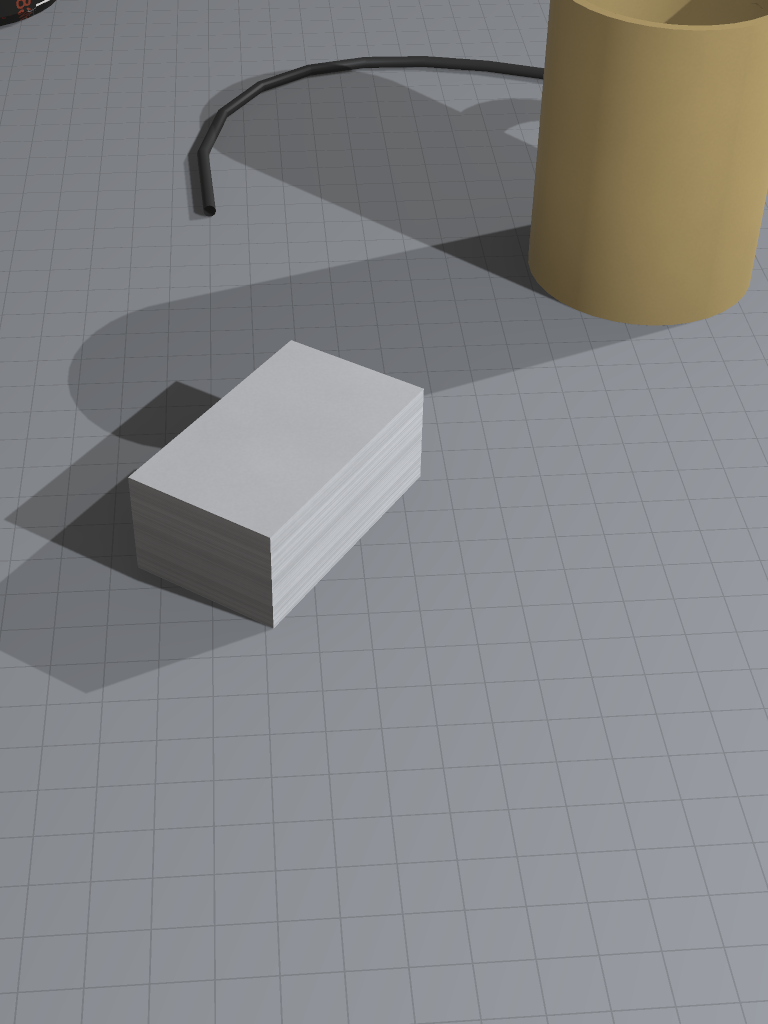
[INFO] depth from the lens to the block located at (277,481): 37 cm
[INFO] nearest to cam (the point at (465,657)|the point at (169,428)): The point at (465,657)
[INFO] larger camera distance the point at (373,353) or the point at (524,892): The point at (373,353)
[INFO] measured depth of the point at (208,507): 36 cm
